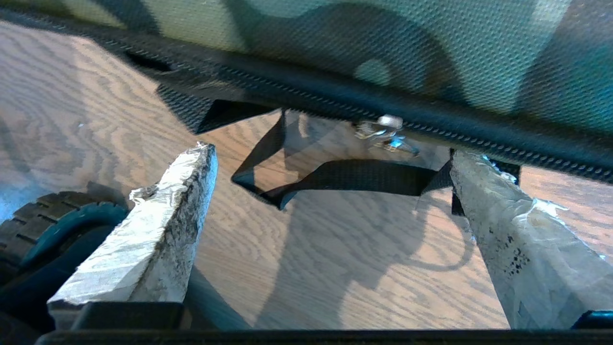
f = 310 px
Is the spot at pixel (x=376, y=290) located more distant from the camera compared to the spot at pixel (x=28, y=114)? no
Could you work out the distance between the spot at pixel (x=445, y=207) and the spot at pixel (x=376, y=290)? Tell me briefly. Close to 12.3 cm.
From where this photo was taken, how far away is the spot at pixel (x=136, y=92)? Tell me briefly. 32.0 cm or so.
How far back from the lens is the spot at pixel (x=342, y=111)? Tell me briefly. I'd say 8.7 cm.
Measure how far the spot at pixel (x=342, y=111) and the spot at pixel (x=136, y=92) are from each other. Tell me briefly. Around 30.8 cm.
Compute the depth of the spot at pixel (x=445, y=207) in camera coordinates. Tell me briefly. 26.0 cm from the camera.
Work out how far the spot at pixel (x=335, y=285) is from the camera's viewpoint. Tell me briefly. About 34.2 cm.
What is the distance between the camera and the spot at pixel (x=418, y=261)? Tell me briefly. Close to 29.2 cm.
